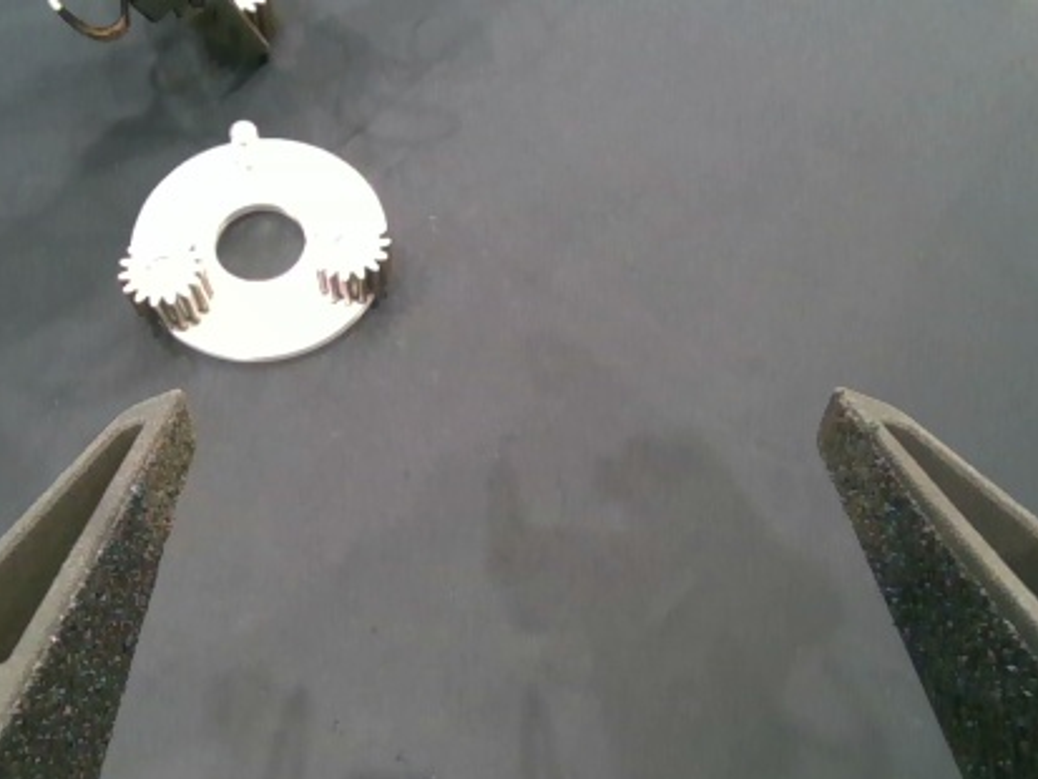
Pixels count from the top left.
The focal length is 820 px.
The physical width of the silvery toothed gear at pixel (245, 317) comes out to 139 mm.
The range from the camera to the silvery toothed gear at pixel (245, 317) is 427 mm.
